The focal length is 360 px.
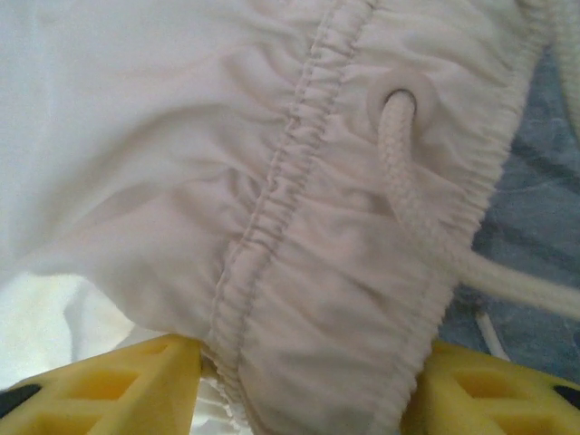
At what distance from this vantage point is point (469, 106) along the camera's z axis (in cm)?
7.4

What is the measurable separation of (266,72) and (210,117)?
2.0 cm

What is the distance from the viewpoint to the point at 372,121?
0.251 feet

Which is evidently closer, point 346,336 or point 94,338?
point 346,336

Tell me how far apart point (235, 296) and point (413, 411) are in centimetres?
4.6

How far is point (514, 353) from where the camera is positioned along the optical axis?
109mm

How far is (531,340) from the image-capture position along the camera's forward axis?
10.7cm

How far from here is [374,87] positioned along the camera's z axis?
7.6cm

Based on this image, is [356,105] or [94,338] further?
[94,338]

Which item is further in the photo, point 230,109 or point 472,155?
point 230,109

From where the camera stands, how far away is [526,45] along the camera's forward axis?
0.076m

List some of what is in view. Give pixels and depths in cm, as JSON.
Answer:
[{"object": "gathered elastic waistband", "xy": [299, 299], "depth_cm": 7.5}, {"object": "drawstring", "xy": [408, 181], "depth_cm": 6.9}]

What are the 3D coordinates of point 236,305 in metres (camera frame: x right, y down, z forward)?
(-0.013, 0.020, 0.079)

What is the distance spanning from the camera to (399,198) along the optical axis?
7.0cm

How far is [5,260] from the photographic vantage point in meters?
0.136

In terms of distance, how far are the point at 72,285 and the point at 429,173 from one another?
11.5 cm

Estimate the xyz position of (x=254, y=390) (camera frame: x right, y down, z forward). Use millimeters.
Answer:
(-9, 38, 76)
